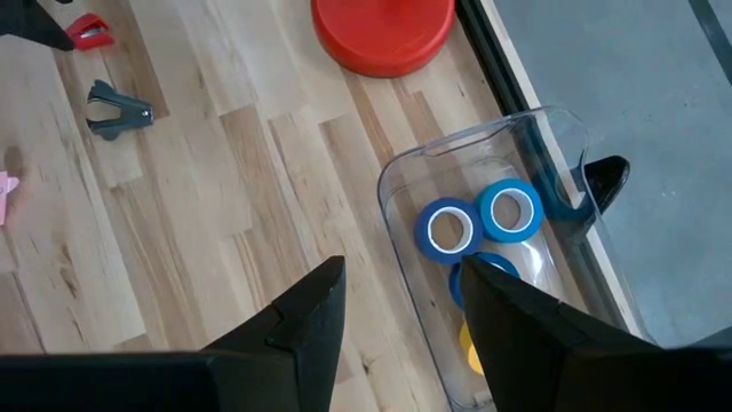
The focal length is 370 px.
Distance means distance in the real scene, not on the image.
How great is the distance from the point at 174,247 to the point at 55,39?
0.203 metres

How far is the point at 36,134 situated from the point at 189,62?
0.164m

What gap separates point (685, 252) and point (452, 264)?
133.8 cm

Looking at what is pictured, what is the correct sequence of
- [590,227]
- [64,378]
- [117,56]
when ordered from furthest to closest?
[117,56]
[590,227]
[64,378]

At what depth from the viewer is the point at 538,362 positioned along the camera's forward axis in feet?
0.218

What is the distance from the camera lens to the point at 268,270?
360 millimetres

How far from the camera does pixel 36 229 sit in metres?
0.351

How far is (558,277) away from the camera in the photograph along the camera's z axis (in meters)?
0.373

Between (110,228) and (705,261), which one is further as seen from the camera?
(705,261)

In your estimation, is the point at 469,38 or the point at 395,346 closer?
the point at 395,346

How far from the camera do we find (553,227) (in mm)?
377

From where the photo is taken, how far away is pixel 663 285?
4.059 ft

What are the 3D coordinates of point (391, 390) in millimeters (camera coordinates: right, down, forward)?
(19, 178, 354)

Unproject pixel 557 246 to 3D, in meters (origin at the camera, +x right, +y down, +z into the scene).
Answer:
(0.189, 0.041, 0.377)

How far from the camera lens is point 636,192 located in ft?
4.168

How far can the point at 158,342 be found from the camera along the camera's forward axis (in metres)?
0.347

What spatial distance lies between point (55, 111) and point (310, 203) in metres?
0.271
